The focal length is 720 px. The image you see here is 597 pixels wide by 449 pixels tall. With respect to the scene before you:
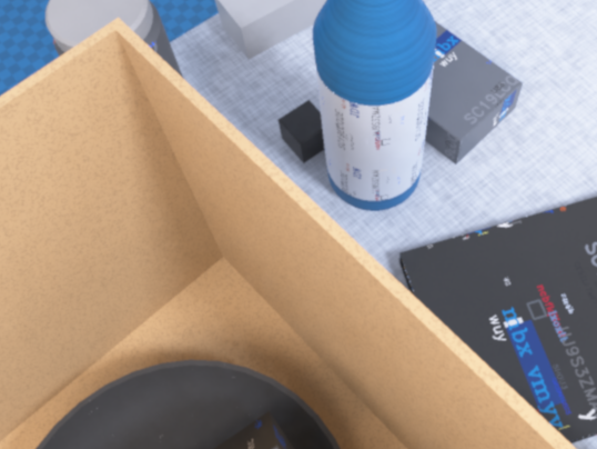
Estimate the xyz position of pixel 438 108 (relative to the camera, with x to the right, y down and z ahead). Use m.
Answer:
(0.094, -0.078, 0.477)

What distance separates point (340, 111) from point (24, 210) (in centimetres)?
16.8

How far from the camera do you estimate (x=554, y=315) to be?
422 mm

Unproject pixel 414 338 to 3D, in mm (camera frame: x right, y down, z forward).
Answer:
(39, 38, 237)

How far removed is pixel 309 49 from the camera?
0.548 metres

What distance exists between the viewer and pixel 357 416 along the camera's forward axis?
0.420 m

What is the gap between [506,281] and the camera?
1.426 feet

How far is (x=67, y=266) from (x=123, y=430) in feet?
0.350

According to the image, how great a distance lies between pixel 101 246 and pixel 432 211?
0.218m

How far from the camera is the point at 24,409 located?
430 mm

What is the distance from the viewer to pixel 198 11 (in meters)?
1.626

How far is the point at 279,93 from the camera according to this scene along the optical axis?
0.532 metres

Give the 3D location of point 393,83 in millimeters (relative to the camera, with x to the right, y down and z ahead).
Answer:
(48, -71, 359)

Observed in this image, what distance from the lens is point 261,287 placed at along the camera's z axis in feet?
1.419

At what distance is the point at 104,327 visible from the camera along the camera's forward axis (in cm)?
42.9
